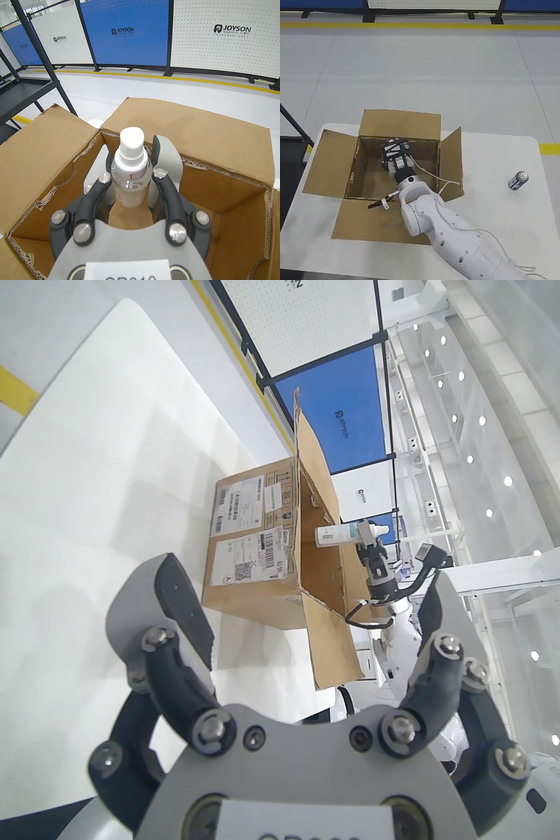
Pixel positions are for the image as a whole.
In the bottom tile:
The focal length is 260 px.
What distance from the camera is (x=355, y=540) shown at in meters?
0.469

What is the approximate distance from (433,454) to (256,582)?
7617mm

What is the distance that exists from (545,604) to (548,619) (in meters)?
0.318

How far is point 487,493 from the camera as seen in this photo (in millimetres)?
5438

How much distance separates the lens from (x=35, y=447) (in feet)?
0.783

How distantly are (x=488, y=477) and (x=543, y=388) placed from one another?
1898 mm

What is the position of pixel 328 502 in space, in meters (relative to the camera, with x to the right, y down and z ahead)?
(0.112, -0.135, 0.585)

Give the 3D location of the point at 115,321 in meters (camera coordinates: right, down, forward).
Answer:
(-0.218, -0.313, 0.327)

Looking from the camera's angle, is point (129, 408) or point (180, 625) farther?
point (129, 408)

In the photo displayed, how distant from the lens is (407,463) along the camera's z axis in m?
5.917

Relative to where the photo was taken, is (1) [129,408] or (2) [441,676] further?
(1) [129,408]

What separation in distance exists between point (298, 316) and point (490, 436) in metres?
5.745

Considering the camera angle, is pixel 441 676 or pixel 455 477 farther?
pixel 455 477

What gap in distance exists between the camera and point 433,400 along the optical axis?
6152mm

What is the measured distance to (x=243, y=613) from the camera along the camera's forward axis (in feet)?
1.471

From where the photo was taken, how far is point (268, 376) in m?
2.263

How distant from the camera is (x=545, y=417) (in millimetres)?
4000
